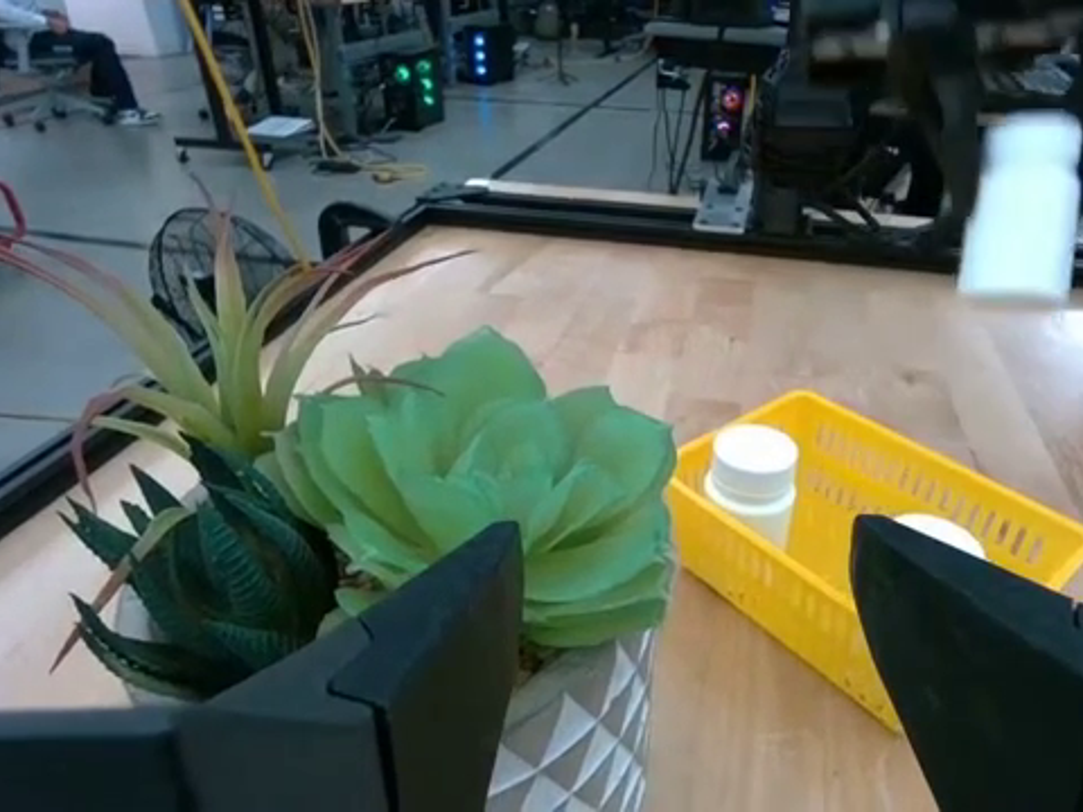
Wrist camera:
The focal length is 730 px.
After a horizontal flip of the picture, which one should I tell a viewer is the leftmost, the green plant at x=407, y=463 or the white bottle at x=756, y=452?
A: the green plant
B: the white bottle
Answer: B
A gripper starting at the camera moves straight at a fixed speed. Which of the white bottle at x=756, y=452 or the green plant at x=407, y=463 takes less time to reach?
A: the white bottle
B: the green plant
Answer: B
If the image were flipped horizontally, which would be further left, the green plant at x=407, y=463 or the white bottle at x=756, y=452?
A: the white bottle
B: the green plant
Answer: A
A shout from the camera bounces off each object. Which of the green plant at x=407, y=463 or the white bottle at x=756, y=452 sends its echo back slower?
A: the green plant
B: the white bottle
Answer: B
